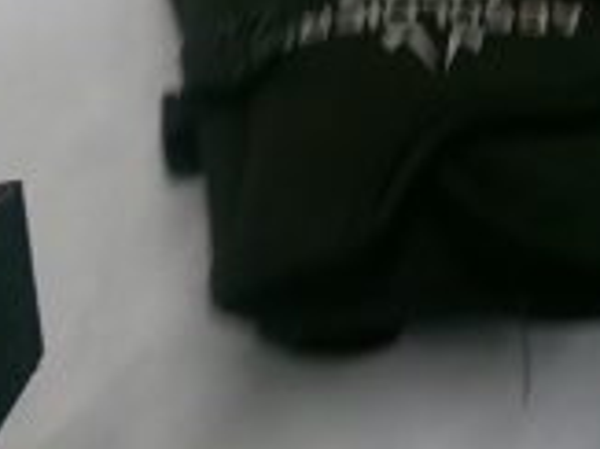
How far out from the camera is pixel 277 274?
0.110m

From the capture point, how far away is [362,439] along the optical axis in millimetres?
131

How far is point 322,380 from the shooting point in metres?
0.135

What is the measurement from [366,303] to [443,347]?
30 mm

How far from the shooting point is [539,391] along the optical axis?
5.43 inches

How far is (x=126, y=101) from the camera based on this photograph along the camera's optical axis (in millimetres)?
157

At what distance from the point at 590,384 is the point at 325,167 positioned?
0.214ft

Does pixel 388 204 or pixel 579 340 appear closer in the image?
pixel 388 204

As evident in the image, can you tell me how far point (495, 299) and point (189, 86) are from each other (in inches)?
2.42

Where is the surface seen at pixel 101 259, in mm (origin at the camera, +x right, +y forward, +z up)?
(-35, 141, -6)

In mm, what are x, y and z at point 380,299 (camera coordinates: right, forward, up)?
(12, 116, -11)

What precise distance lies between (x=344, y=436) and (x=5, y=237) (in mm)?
65

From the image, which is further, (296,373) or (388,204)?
(296,373)

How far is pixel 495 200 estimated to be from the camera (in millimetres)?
114

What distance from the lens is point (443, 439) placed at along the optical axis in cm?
13.2

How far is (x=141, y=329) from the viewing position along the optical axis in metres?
0.136

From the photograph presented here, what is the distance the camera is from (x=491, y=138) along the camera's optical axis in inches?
4.63

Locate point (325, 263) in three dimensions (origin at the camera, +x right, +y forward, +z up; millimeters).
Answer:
(4, 109, -5)

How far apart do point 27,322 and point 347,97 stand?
5.4 cm
